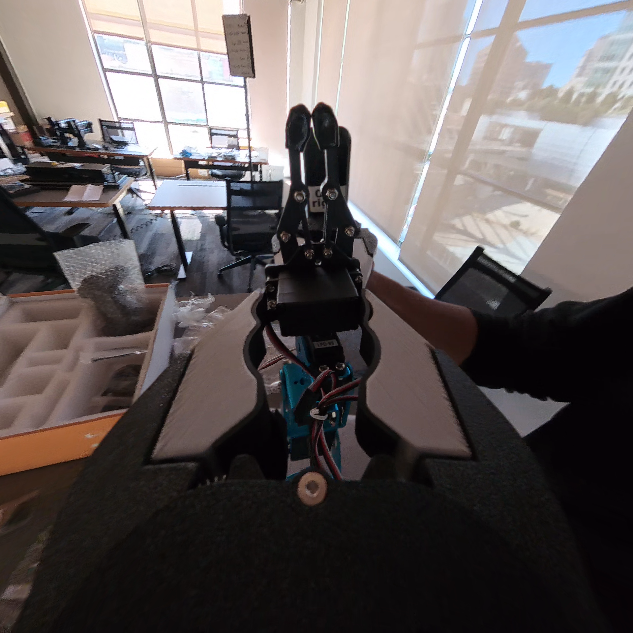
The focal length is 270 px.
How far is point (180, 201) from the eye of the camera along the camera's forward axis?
7.160 ft

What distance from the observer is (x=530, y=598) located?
39 millimetres

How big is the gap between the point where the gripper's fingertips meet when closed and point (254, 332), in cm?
6.1

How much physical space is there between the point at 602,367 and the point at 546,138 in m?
1.758

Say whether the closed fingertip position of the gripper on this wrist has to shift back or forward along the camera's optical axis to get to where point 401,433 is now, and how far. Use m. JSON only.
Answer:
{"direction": "back", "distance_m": 0.087}

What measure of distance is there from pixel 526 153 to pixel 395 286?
180.4cm

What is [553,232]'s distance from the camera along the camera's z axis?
4.093 ft

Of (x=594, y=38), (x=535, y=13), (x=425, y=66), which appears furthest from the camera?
(x=425, y=66)

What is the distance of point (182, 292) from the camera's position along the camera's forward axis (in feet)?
8.048

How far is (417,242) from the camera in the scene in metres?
2.388

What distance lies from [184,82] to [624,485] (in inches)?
260.16

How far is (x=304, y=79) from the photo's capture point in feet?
15.731

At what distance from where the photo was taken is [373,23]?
8.750 ft

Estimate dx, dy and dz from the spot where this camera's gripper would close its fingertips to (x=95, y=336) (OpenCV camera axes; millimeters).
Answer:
(-429, 53, 364)

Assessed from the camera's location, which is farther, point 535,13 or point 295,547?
point 535,13

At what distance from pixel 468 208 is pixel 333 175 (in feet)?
7.097

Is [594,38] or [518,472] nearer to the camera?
[518,472]

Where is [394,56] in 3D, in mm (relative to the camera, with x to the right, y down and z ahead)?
(715, -2387, 2435)

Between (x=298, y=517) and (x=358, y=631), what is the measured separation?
0.63 inches

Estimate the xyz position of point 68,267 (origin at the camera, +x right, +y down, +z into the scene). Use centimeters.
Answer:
(-48.7, -9.5, 52.1)

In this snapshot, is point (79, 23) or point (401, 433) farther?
point (79, 23)

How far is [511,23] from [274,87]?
4.696 m

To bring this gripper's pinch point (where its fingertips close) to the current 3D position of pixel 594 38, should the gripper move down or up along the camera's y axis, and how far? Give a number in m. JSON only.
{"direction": "up", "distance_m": 1.230}

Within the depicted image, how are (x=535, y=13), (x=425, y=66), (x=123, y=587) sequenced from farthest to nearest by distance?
(x=425, y=66)
(x=535, y=13)
(x=123, y=587)

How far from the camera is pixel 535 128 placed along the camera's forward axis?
4.760 feet

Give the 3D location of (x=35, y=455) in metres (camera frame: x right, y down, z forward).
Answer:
(-0.379, 0.187, 0.358)

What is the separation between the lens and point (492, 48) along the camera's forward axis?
160.0 centimetres
